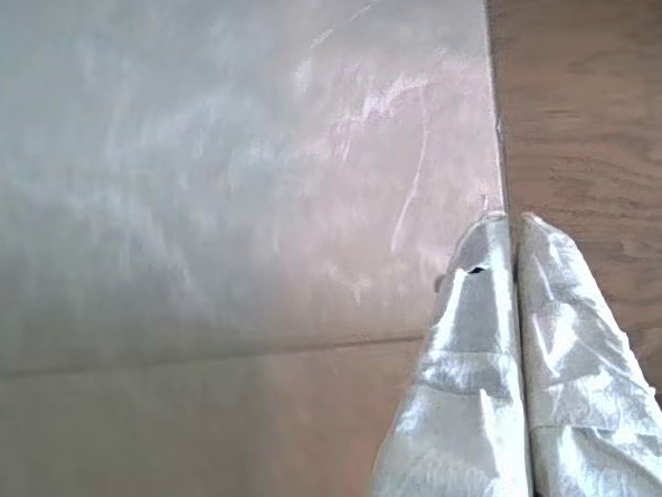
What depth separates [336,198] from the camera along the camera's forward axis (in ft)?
2.159

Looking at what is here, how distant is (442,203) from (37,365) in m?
0.403

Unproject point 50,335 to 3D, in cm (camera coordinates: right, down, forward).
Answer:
(-25.3, 8.1, 72.0)

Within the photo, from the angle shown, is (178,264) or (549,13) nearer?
(549,13)

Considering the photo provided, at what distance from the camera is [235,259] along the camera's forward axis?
67.5 cm

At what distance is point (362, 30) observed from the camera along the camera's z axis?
67.9 cm

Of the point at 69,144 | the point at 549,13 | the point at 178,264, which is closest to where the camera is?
the point at 549,13

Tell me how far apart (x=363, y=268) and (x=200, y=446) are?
21.1 cm

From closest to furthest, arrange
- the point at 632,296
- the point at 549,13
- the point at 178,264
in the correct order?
the point at 632,296 < the point at 549,13 < the point at 178,264

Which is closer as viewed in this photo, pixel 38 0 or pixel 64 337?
pixel 64 337

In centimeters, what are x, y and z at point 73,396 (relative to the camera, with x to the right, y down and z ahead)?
(-23.0, 13.6, 70.4)

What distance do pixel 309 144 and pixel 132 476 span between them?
334 mm

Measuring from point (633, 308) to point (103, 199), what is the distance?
490 millimetres

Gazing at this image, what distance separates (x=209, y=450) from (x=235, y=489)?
0.041 m

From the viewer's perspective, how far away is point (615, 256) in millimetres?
582

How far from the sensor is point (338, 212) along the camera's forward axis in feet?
2.150

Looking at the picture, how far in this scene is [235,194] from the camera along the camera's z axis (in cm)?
68.6

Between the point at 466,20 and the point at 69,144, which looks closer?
the point at 466,20

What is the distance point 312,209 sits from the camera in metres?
0.662

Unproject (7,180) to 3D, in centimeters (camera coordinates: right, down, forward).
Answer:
(-30.4, -6.4, 75.9)

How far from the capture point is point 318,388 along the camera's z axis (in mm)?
633

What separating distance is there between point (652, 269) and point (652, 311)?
0.116 feet

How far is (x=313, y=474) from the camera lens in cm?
62.2
